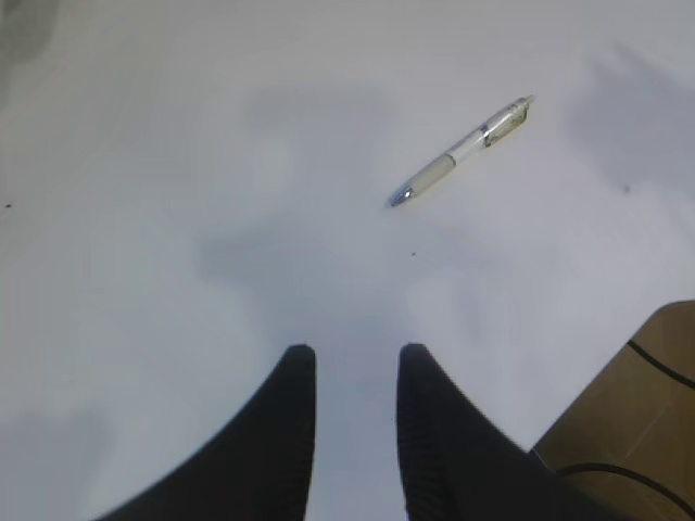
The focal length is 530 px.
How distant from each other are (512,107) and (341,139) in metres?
0.13

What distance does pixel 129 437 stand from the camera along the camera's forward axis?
266 mm

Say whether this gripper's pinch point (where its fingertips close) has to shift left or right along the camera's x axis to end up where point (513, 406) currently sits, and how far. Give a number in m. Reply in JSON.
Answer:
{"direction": "right", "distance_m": 0.094}

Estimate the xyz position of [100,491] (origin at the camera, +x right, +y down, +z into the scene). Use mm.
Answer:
(-117, 118, 256)

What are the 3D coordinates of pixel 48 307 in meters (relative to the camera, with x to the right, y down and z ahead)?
(-0.157, 0.034, 0.282)

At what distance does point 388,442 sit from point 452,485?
0.773 ft

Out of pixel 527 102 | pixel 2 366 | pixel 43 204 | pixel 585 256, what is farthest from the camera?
pixel 527 102

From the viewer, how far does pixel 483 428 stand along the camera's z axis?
85 millimetres

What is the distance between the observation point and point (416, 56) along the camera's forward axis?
1.307 ft

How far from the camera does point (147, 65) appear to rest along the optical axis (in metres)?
0.35

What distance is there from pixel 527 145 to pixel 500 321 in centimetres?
13.7

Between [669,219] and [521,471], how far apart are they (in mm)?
385

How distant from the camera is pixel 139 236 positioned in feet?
1.00

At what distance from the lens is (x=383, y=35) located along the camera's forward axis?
0.40 metres

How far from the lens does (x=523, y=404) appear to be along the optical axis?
31.6 centimetres

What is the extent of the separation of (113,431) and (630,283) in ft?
1.08

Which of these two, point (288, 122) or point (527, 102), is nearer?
point (288, 122)

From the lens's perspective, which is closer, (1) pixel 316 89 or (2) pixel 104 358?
(2) pixel 104 358

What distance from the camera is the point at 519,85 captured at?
408mm

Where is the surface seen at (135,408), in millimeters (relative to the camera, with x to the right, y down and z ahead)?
(-107, 84, 272)

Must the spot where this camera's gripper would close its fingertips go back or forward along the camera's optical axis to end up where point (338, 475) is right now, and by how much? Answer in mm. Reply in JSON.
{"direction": "forward", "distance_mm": 159}

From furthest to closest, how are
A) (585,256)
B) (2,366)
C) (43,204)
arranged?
(585,256) → (43,204) → (2,366)

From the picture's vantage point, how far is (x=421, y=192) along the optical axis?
35.1 cm

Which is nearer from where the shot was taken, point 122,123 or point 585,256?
point 122,123

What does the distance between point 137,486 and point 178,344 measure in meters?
0.07

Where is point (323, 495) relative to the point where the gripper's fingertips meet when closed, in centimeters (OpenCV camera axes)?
(-1.5, 9.7, 15.4)

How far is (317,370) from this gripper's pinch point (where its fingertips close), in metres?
0.18
